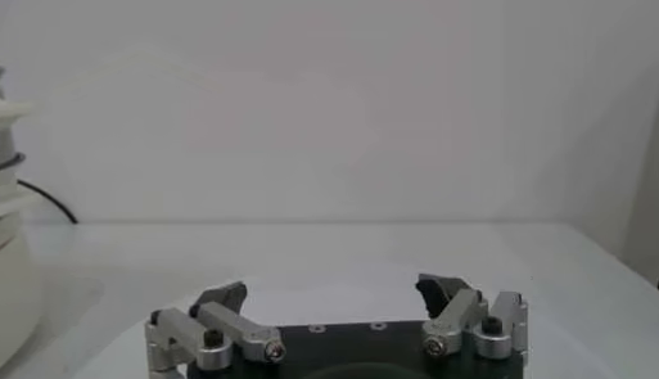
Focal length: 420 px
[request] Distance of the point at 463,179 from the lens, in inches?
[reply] 22.5 inches from the camera.
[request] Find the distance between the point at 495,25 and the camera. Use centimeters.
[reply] Approximately 50.6 centimeters.
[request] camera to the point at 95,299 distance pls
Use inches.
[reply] 16.0 inches.
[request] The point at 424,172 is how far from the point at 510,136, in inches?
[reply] roughly 4.5 inches
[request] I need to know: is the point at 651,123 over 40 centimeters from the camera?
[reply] yes
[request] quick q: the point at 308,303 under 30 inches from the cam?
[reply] yes
